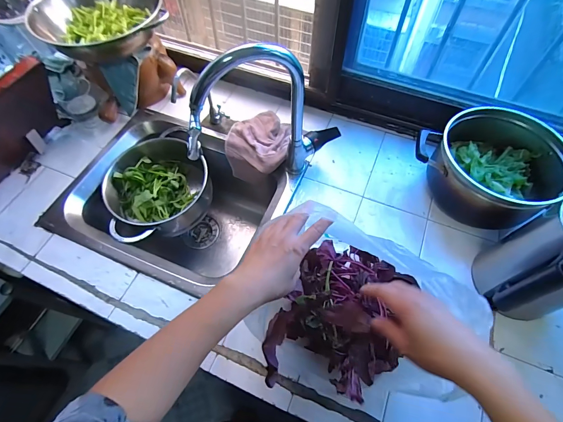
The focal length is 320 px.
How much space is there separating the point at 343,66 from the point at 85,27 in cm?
59.8

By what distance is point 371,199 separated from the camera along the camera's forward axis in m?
0.729

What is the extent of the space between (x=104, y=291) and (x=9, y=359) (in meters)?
0.585

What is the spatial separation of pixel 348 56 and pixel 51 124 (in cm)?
72.6

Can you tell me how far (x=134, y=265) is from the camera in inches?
25.52

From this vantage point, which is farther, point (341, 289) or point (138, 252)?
point (138, 252)

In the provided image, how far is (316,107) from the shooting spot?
863 millimetres

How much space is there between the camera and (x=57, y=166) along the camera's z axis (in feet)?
2.516

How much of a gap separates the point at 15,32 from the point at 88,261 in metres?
0.593

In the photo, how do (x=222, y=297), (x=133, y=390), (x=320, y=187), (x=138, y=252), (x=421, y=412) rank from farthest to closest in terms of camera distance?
(x=320, y=187) > (x=138, y=252) > (x=421, y=412) > (x=222, y=297) > (x=133, y=390)

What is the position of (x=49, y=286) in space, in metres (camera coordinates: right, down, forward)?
(-0.460, 0.151, 0.627)

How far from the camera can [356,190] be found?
29.24 inches

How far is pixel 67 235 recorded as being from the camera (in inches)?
26.90

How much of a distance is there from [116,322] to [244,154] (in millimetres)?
464

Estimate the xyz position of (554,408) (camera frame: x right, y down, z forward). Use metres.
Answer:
(0.455, 0.330, 0.527)

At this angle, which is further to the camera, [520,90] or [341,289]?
[520,90]

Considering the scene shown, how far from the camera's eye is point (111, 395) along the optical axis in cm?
28.5

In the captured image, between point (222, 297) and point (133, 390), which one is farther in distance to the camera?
point (222, 297)

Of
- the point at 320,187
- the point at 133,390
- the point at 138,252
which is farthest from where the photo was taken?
the point at 320,187

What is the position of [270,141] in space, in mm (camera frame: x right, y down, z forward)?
(-27, -176, 802)

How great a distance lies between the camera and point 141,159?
80.9 centimetres

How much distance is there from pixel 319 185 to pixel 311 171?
0.043 m

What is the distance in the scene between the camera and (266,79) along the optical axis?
0.859 m
